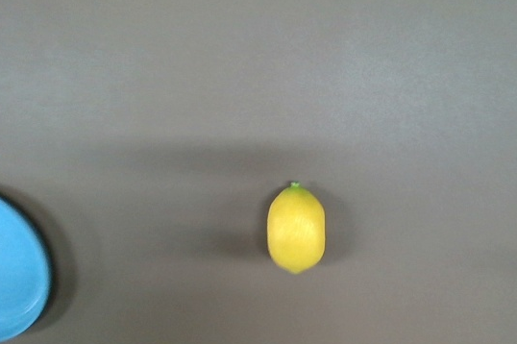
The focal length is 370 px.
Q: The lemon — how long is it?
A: 9.3 cm
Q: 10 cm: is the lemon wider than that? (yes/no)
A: no
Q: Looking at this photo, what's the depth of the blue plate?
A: 44.4 cm
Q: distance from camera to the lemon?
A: 35.9 cm
